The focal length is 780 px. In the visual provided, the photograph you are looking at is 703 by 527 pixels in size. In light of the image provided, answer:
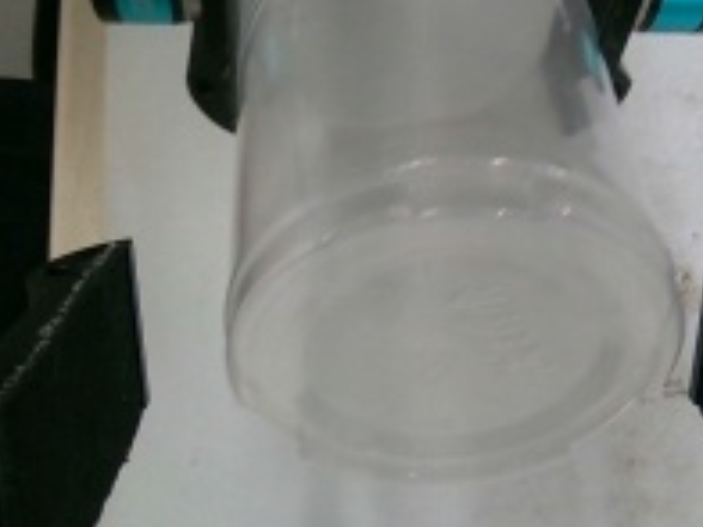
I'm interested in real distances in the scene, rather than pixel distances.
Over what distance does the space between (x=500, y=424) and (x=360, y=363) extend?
0.026 meters

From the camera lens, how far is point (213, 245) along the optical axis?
9.03 inches

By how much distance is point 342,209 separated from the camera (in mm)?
99

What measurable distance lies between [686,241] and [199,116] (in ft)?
0.516

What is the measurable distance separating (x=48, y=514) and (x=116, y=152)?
0.581ft

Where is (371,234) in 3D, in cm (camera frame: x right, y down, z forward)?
(0.2, -0.4, 9.9)

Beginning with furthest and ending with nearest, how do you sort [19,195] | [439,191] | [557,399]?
[19,195] > [557,399] > [439,191]

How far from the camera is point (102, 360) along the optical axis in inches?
3.59

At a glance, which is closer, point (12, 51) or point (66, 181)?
point (66, 181)

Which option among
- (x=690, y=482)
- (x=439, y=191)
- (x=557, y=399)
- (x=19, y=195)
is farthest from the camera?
(x=19, y=195)

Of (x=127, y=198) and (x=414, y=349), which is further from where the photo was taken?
(x=127, y=198)

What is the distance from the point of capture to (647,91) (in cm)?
26.3

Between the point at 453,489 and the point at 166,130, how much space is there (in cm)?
13.6

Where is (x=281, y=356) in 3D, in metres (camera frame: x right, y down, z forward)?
(-0.010, 0.013, 0.111)

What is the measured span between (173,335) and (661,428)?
0.141 metres

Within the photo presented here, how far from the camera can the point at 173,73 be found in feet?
0.815

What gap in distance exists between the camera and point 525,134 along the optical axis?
0.104 m

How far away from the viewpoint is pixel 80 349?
0.278 ft

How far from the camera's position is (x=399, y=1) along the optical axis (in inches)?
4.55

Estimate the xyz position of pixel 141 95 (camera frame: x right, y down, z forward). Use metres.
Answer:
(-0.066, -0.053, 0.245)

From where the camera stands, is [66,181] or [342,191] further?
[66,181]

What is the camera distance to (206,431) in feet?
0.694
